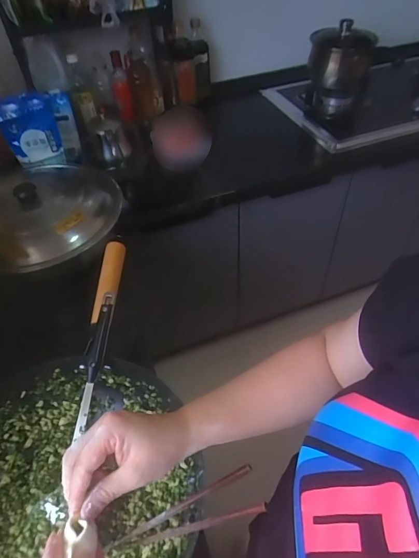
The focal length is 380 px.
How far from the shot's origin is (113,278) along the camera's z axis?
60.2 cm

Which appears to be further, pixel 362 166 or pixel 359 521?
pixel 362 166

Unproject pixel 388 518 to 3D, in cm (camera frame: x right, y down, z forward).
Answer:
(9.7, 12.9, 20.4)

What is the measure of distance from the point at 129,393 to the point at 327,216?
833mm

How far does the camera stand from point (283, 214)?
1074 mm

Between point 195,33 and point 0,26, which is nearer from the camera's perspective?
point 0,26

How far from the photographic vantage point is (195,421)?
344 millimetres

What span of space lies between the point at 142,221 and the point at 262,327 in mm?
743

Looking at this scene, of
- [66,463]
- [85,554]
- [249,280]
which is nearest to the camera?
[85,554]

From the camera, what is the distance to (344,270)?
134.6 centimetres

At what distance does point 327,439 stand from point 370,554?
6.6 cm

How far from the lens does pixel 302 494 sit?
0.253 metres

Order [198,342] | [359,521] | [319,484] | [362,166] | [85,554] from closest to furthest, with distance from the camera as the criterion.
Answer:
[359,521], [319,484], [85,554], [362,166], [198,342]

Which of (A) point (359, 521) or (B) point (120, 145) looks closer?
(A) point (359, 521)

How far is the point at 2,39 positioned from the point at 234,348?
1191mm

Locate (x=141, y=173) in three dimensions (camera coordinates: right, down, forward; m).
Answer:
(-0.182, -0.286, 1.022)

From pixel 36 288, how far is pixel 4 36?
2.094 feet

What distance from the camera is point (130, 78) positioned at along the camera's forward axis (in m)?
1.051

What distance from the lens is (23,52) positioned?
3.171 ft

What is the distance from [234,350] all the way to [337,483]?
4.154 ft

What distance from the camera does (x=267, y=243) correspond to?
116.2 centimetres

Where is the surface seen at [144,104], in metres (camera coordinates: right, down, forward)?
(-0.189, -0.510, 1.108)

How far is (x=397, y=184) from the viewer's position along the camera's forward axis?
1.182 meters
